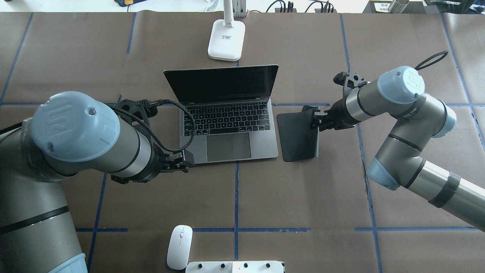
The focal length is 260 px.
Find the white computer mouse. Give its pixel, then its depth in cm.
(180, 240), 71.8 cm
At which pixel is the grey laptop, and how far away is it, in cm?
(235, 105), 88.9 cm
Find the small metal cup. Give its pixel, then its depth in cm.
(398, 6), 107.7 cm
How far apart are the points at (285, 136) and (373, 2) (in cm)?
74.5
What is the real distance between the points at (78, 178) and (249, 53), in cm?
69.5
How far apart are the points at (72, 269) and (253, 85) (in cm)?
71.4
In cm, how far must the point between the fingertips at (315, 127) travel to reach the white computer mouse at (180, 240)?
51.2
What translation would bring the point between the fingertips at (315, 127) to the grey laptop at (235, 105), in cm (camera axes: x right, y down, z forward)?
-25.0, -7.6, 6.4
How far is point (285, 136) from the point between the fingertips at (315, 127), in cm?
9.8
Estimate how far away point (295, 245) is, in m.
0.741
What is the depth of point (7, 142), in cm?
29.5
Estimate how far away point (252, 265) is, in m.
0.711
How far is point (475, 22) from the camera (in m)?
1.028
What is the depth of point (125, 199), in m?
0.788
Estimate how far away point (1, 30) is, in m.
0.987
